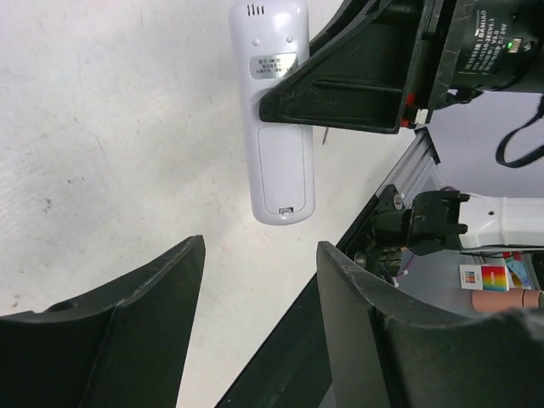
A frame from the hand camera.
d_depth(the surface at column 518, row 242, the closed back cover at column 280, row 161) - 203 mm
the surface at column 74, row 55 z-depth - 305 mm
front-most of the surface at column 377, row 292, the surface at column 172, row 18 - the surface at column 377, row 292
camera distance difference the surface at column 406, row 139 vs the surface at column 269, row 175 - 473 mm
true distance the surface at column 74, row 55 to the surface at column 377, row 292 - 343 mm
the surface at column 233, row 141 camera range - 409 mm
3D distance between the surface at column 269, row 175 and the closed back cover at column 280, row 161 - 12 mm
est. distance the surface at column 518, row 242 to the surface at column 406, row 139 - 331 mm
